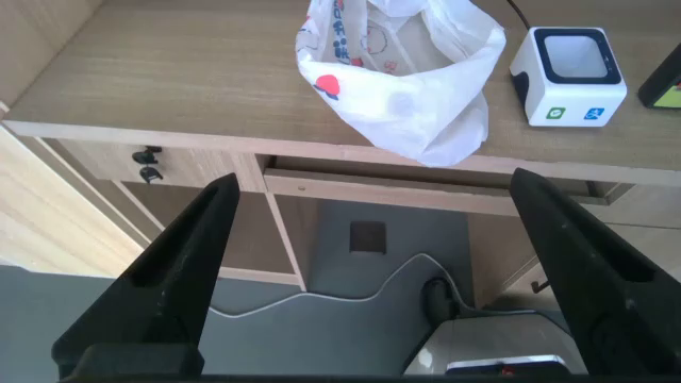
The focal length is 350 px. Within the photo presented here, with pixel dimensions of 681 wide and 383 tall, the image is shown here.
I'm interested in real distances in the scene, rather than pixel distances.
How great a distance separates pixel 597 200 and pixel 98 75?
73.7 centimetres

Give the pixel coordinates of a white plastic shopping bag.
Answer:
[409, 73]

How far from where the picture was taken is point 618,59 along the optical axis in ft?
1.721

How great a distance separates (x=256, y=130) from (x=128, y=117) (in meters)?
0.172

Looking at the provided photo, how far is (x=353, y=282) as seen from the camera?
3.525ft

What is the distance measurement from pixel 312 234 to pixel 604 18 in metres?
0.799

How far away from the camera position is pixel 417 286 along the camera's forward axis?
41.97 inches

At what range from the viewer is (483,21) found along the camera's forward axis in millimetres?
468

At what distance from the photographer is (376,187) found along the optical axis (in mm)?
529

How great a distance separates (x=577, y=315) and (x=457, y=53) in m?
0.457

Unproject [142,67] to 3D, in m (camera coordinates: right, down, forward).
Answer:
(-0.289, -0.191, 0.512)

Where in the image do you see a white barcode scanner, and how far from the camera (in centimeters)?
(570,73), 41.5 centimeters

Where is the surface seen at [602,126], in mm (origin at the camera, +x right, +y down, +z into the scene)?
(323, -91, 441)

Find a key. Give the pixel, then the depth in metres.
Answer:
[149, 165], 0.530 metres

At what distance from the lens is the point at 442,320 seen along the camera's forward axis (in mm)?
1009

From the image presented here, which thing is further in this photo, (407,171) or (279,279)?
(279,279)

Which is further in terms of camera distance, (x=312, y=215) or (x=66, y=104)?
(x=312, y=215)

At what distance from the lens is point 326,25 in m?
0.440

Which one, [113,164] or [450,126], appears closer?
[450,126]

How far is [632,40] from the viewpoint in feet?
1.806
